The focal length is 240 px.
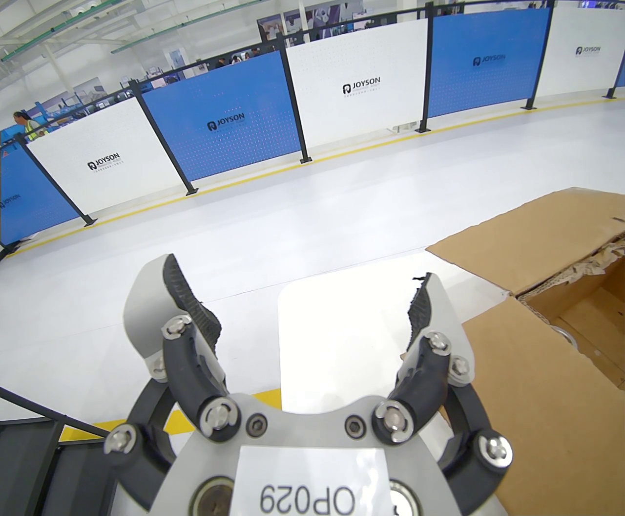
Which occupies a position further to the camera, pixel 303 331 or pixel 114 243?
pixel 114 243

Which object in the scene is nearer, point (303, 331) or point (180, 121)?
point (303, 331)

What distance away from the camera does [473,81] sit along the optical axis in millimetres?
2432

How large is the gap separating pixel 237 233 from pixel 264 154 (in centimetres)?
125.2

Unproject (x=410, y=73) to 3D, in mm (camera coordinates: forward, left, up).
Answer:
(2317, -1122, 1965)

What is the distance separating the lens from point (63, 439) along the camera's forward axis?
3.160ft

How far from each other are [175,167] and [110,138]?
0.666m

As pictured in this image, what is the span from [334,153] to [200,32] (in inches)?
216.32

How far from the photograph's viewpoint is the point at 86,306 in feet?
5.272

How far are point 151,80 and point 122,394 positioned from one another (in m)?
2.703

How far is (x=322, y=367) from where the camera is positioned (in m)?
0.414

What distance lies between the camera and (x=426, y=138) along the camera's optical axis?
2585mm

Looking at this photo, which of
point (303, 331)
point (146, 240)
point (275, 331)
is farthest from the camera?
point (146, 240)

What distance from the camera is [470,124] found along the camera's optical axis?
2645mm

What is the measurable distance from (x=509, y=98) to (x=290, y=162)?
9.061 ft

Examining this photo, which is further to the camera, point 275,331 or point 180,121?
point 180,121

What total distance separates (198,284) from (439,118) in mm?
3306

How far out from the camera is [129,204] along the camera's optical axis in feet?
9.041

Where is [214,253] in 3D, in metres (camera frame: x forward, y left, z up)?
(1.758, 0.661, 0.064)

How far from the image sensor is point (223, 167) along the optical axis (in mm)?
2690

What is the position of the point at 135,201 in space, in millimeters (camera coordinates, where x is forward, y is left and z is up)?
(2754, 2019, 741)

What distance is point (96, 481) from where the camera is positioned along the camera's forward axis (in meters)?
0.756

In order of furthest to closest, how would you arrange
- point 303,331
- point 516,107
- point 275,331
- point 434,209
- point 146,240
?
point 516,107 > point 146,240 > point 434,209 > point 275,331 > point 303,331
